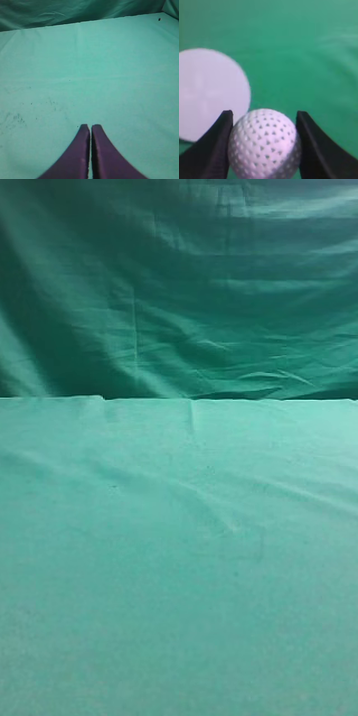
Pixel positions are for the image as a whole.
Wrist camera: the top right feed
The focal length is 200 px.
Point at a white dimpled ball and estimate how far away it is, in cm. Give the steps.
Position in the image: (265, 145)
Endpoints: (229, 143), (300, 143)
Span in pixels = 300 - 229 = 71 px
Real span ≈ 3.5 cm
Distance from the camera = focal length × real span / span in pixels = 200 × 3.5 / 71 = 9.9 cm
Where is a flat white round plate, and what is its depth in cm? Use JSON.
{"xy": [199, 92], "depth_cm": 25.9}
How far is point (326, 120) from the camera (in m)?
0.25
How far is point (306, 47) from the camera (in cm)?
26.2
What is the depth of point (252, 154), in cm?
9.3
